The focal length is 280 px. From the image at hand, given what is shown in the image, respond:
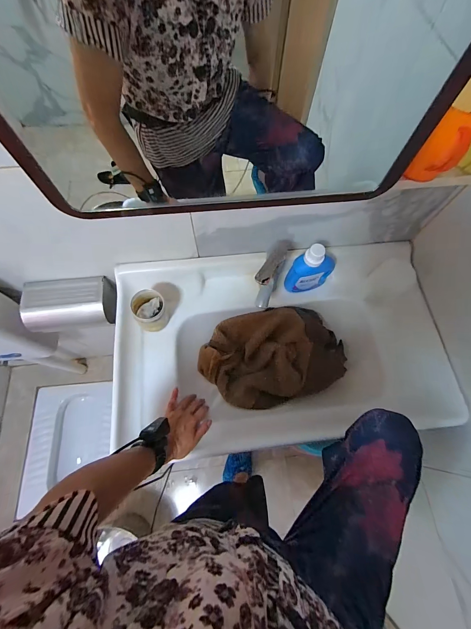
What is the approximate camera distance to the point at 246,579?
210 mm

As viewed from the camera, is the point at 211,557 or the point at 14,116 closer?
the point at 211,557

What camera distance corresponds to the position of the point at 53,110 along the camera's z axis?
1.862m

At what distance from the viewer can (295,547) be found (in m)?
0.472

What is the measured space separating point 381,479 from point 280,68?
7.114ft

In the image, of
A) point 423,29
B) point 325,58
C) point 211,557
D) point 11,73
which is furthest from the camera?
point 11,73

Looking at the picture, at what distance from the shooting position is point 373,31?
2.519ft

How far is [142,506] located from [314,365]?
3.314ft

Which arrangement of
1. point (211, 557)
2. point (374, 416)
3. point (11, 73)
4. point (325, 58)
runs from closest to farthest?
point (211, 557) < point (374, 416) < point (325, 58) < point (11, 73)

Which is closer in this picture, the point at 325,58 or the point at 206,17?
the point at 206,17

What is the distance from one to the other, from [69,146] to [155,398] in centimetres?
223.7

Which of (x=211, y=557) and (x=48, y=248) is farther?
(x=48, y=248)

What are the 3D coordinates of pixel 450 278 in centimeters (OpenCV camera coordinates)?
(52.2, -8.7, 65.2)

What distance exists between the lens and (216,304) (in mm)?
790

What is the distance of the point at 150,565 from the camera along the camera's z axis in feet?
0.769

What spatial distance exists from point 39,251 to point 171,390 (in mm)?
475

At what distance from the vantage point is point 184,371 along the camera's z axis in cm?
72.2

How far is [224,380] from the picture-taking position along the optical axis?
2.475ft

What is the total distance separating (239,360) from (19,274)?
62.5 centimetres

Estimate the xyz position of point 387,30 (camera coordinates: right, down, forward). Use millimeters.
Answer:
(413, -772, 718)

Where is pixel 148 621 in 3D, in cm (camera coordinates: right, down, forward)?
(-5.3, 19.0, 17.6)

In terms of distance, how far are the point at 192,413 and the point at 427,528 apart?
762 millimetres

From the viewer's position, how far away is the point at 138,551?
253 millimetres
